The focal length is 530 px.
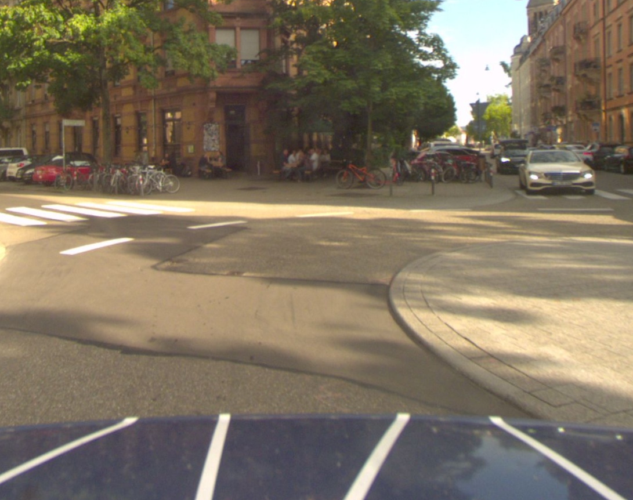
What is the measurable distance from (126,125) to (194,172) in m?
7.13

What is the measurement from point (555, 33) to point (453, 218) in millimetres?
65891

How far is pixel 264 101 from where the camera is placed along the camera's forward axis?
25.3 meters

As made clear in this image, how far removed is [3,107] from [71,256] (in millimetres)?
35581

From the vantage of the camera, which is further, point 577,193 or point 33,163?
point 33,163

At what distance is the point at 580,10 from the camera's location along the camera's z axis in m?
54.1

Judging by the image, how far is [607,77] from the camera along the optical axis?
45739 mm

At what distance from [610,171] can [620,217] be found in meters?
19.6

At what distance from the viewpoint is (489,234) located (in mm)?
10097

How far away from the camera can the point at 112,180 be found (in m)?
19.0

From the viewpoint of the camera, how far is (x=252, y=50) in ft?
80.7

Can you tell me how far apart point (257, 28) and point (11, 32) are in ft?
38.3

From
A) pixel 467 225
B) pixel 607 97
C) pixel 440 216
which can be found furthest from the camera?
pixel 607 97

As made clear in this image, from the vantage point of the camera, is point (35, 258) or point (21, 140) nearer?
point (35, 258)

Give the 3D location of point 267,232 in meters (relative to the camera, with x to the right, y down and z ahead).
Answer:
(-1.01, -0.35, 10.12)

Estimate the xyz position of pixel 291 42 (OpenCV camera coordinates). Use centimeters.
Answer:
(-148, -1127, 2757)

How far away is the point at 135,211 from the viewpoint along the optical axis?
1411cm

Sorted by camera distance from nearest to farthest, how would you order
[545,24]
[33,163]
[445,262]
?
1. [445,262]
2. [33,163]
3. [545,24]

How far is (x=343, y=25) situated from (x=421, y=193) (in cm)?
707

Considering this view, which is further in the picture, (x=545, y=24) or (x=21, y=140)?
(x=545, y=24)

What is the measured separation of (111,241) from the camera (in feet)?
30.0

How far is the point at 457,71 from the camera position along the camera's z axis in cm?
1926

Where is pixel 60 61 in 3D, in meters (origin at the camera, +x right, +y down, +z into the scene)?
(-10.87, -7.78, 19.80)
